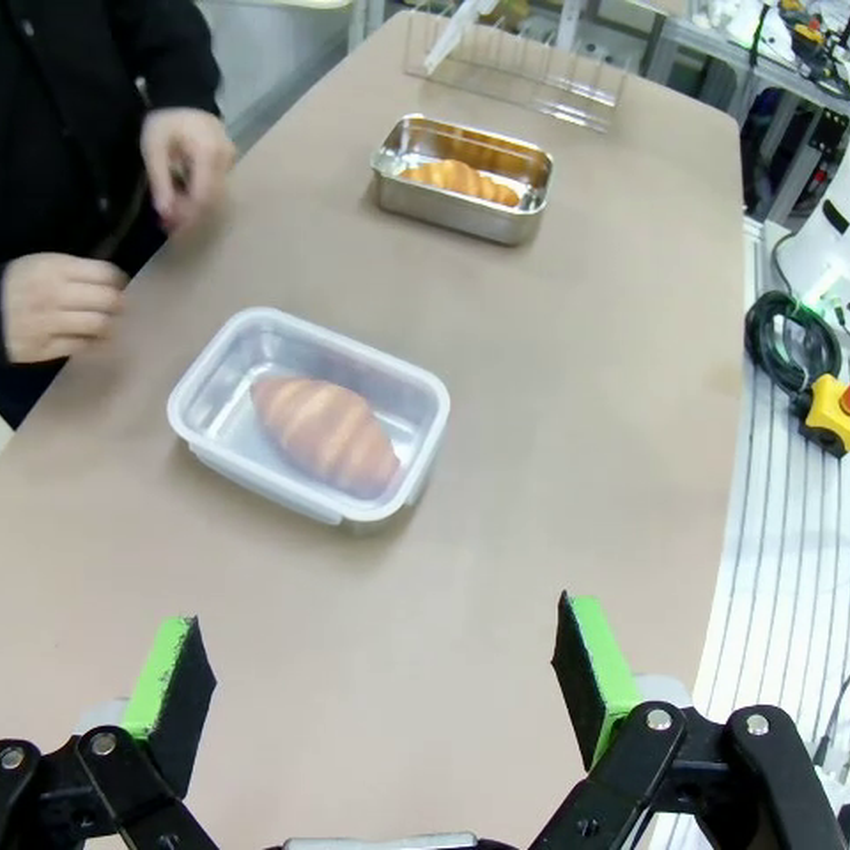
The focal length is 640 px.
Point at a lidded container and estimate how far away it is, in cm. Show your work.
Position in the image: (310, 409)
Endpoints: (190, 367), (427, 470)
Size in pixels = √((427 − 190)² + (470 − 367)²) = 258 px
Real size ≈ 19.8 cm
Depth = focal length × real size ÷ size in pixels = 640 × 19.8 ÷ 258 = 49.1 cm
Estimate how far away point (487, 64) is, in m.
0.85
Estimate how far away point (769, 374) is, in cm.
74.5
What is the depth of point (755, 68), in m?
1.43
